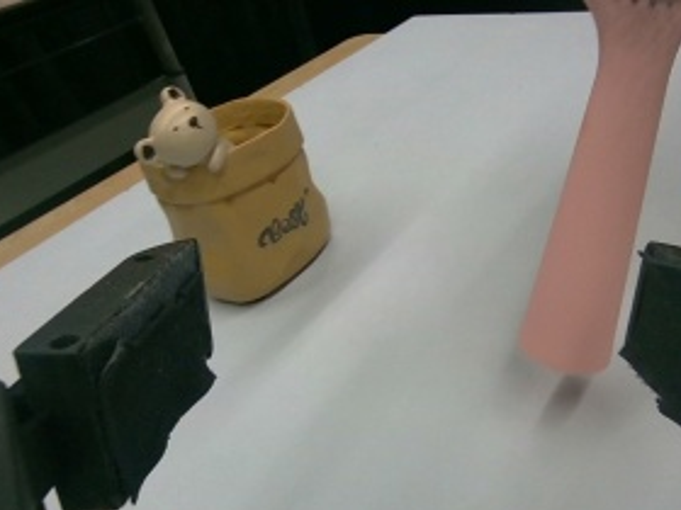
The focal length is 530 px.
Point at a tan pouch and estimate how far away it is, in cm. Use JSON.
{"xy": [251, 210], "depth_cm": 24.6}
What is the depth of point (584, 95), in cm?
38.3
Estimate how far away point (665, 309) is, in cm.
8.6
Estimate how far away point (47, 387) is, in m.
0.069
